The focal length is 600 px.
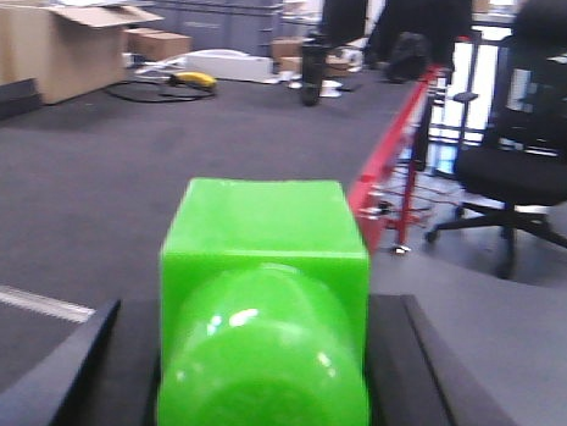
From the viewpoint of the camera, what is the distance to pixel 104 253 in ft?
2.69

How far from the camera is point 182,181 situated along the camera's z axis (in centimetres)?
109.0

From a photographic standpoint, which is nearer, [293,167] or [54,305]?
[54,305]

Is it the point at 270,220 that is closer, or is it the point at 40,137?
the point at 270,220

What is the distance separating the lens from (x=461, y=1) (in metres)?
2.51

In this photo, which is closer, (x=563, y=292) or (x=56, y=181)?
(x=56, y=181)

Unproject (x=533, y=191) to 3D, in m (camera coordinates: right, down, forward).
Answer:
(0.930, -0.085, 2.328)

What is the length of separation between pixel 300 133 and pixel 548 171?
4.802 ft

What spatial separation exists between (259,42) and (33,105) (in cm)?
109.3

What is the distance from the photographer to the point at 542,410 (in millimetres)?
1773

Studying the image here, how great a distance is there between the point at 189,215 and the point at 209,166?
1079 millimetres

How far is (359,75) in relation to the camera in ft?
7.44

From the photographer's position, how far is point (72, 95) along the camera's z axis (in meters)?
1.60

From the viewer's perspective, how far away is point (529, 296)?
2352 mm

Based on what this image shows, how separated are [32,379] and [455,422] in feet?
0.20

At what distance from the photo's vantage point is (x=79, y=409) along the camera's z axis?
0.295ft

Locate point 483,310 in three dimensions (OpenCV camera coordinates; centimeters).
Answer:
(70.5, 34.2, 223.3)

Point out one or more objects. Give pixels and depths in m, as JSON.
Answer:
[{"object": "office chair", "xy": [526, 169], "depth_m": 2.512}, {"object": "green block", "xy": [265, 253], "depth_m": 0.095}]
